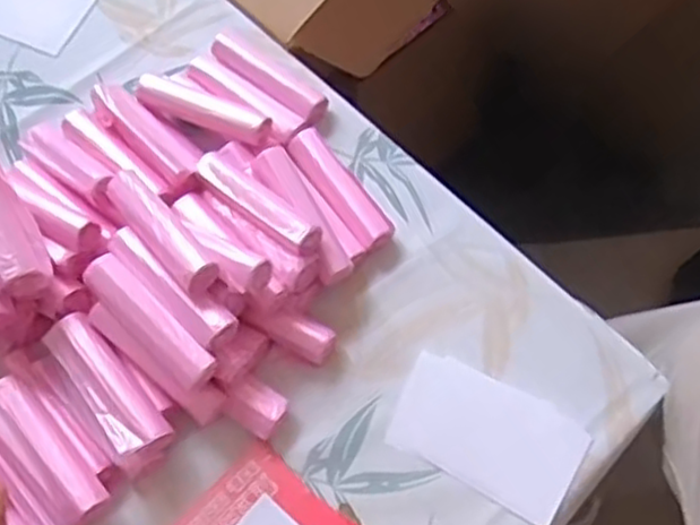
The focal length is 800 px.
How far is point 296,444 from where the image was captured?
607 mm

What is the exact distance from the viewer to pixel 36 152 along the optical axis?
0.662m

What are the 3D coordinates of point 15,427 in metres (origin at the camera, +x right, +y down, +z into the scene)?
(-0.238, 0.117, 0.564)

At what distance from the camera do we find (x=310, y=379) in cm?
62.5

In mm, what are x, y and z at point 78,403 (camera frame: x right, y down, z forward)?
(-204, 106, 595)

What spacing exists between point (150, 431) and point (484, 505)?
0.247 meters

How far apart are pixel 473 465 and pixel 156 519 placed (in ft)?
0.785

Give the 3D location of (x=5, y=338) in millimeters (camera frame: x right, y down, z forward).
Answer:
(-274, 61, 629)

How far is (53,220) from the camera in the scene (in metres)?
0.598

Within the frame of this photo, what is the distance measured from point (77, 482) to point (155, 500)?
0.208ft

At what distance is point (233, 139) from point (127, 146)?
8.9 cm

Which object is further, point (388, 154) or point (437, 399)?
point (388, 154)

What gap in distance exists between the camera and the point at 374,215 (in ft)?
2.179

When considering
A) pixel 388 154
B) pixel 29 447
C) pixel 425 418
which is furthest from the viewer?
pixel 388 154

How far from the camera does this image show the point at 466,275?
2.192ft

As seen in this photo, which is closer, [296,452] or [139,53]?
[296,452]

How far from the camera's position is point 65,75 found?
2.477 feet

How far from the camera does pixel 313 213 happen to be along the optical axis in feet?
2.105

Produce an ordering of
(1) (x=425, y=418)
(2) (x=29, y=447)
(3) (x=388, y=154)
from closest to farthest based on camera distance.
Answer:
(2) (x=29, y=447), (1) (x=425, y=418), (3) (x=388, y=154)

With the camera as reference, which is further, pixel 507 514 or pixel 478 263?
pixel 478 263

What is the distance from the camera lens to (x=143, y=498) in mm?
594

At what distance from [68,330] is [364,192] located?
0.261 meters

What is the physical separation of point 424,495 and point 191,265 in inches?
9.46
